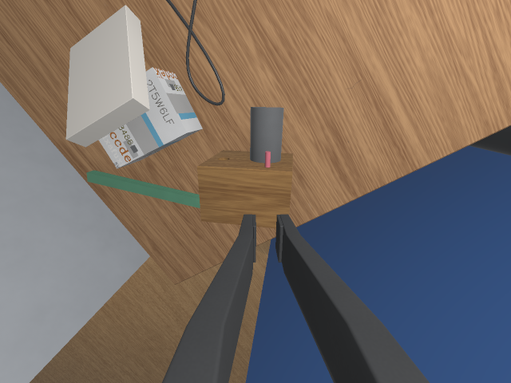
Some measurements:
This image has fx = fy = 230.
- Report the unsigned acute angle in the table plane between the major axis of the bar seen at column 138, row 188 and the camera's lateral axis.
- 10 deg
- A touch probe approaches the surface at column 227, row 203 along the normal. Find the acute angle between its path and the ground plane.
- 90 deg
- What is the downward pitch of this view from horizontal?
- 67 deg
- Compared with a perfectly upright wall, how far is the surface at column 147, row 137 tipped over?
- 90 deg
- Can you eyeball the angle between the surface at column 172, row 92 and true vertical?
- 0 deg
